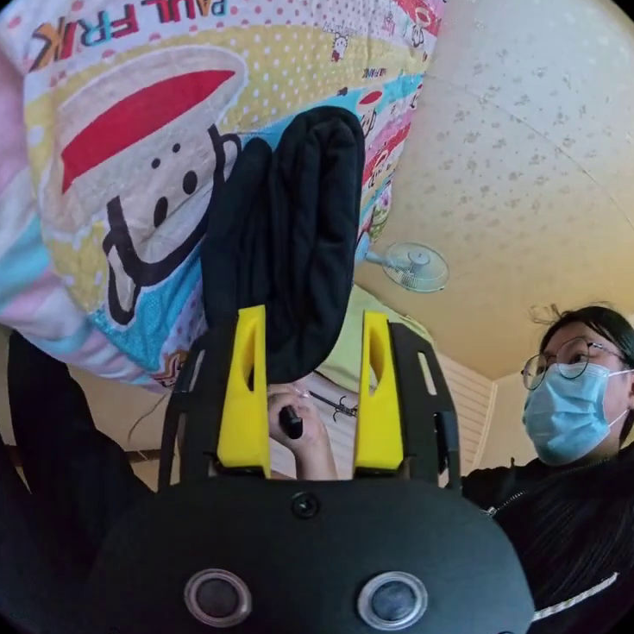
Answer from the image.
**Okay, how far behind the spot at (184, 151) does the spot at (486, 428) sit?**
That's about 2.744 metres.

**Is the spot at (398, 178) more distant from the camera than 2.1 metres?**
No

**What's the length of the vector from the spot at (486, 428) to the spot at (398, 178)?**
It's about 3.544 metres.

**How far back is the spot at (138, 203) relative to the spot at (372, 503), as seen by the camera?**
My estimate is 0.094 metres.

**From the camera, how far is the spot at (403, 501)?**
It's about 0.046 metres away.

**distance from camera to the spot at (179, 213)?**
Depth: 0.189 metres.

